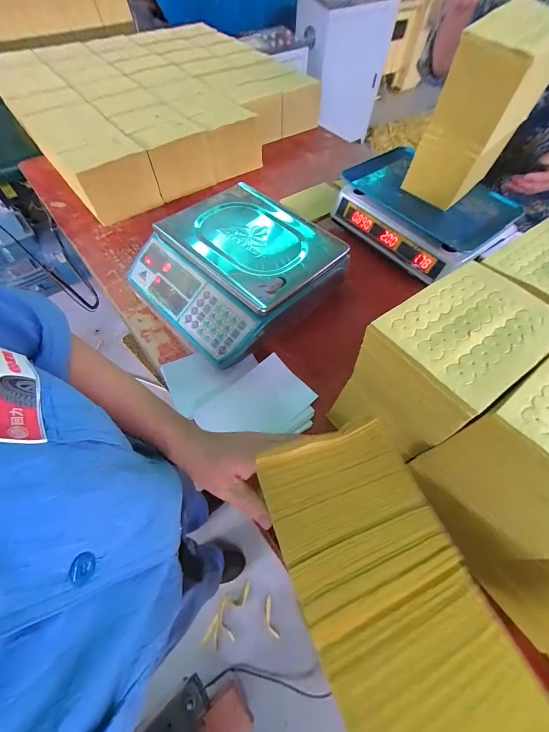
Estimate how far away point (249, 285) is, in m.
0.497
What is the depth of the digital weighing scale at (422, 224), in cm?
69.1
